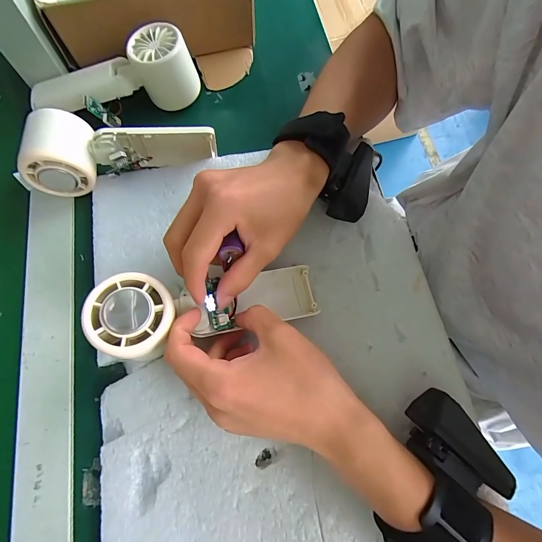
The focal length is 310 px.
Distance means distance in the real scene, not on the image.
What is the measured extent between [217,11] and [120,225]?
244 mm

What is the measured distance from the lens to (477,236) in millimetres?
243

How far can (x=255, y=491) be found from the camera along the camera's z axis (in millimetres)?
218

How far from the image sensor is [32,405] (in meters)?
0.237

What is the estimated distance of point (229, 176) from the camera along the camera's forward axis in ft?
0.648

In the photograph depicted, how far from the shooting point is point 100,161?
283 mm

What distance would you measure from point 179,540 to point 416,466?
0.537 feet

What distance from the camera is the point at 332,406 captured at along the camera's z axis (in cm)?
17.4

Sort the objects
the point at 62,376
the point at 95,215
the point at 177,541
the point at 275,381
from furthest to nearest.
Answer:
the point at 95,215 → the point at 62,376 → the point at 177,541 → the point at 275,381

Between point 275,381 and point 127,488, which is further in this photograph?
point 127,488

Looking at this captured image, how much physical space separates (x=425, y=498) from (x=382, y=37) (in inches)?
14.18

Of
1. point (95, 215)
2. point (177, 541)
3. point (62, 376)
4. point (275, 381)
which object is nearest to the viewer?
point (275, 381)

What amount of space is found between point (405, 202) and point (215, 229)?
0.291 meters

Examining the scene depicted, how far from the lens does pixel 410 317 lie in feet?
0.844

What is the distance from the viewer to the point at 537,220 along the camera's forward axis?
0.193 metres

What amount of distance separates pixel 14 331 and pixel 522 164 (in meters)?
0.406

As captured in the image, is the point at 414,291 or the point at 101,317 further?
the point at 414,291

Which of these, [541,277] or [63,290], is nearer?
[541,277]

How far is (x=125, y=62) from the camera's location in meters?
0.302

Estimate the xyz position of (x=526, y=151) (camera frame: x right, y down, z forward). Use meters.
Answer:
(0.167, -0.078, 0.200)

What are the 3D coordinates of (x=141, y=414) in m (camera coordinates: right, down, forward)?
(-0.096, 0.107, 0.229)

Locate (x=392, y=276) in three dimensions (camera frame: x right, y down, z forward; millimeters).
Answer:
(106, 5, 267)

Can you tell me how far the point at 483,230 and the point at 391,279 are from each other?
7.7cm
